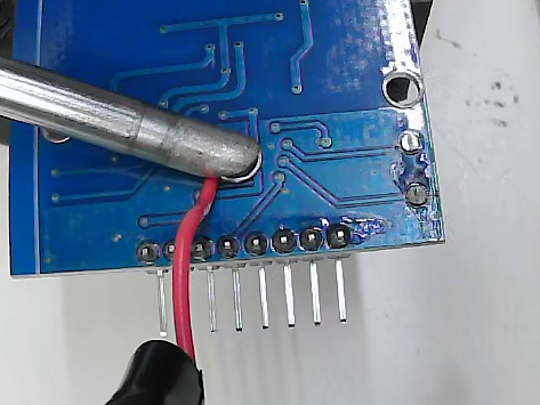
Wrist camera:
Need to know the nearer one: the spot at (104, 18) or the table at (508, 353). The spot at (104, 18)
Find the depth of the spot at (361, 346). Approximately 22.0cm
Kindly provide the distance between the spot at (292, 375) and the table at (508, 353). Approximately 6.3cm
What distance separates the spot at (292, 375) from the camera? Approximately 22.0cm
How far off is the spot at (516, 201) from whoever took this picture? Approximately 22.5cm
What's the depth of the spot at (385, 55) in this frame? Approximately 15.4cm
Estimate how far from the lens the spot at (460, 379) is. Approximately 21.5cm
